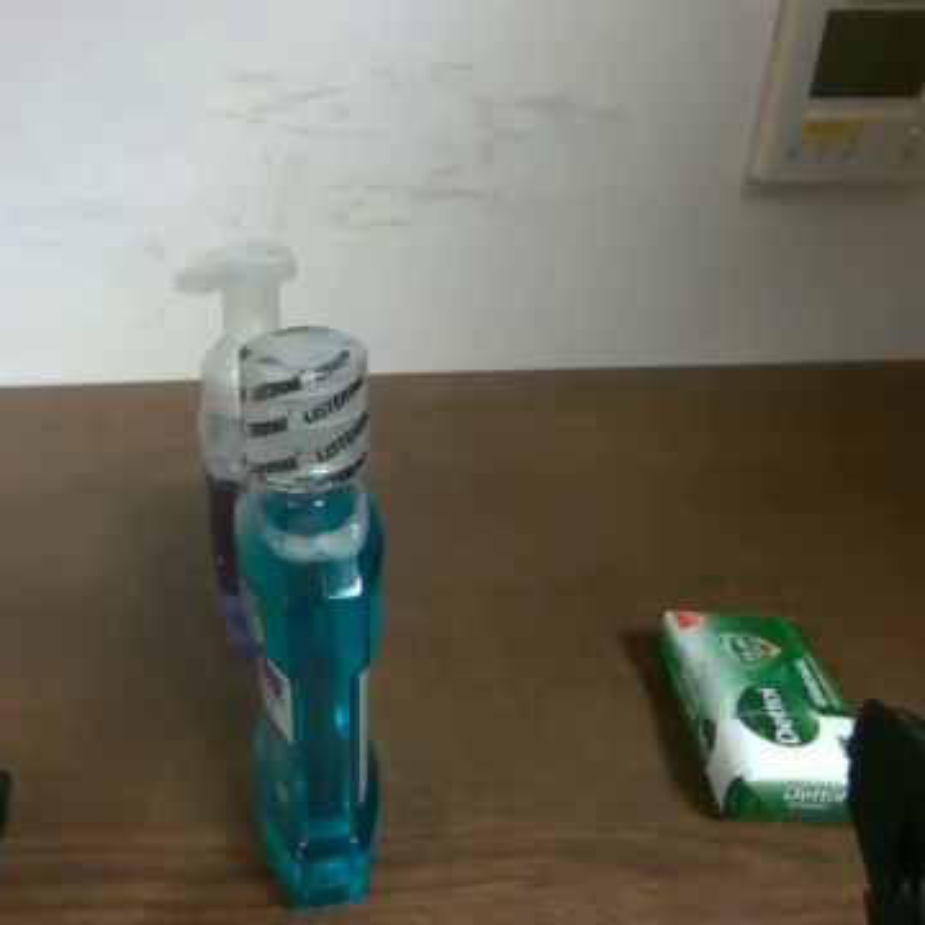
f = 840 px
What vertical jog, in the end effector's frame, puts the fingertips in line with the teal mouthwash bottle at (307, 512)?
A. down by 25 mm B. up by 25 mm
A
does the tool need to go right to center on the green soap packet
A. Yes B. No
A
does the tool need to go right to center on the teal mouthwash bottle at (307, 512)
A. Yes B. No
B
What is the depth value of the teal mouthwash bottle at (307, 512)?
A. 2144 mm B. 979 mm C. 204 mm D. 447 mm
C
